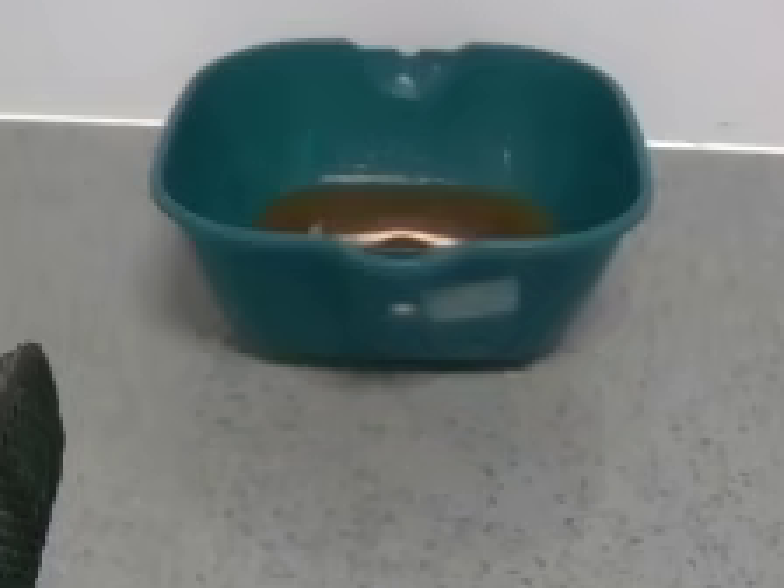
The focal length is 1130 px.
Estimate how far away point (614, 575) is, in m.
0.406
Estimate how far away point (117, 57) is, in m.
0.679
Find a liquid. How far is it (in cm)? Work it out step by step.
Pixel: (393, 218)
Endpoints: (260, 218), (547, 218)
Span in the image = 547 - 260 = 287 px
Actual span ~ 14.9 cm
Depth = focal length * actual span / span in the image = 1130 * 14.9 / 287 = 58.7 cm
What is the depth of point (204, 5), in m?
0.656
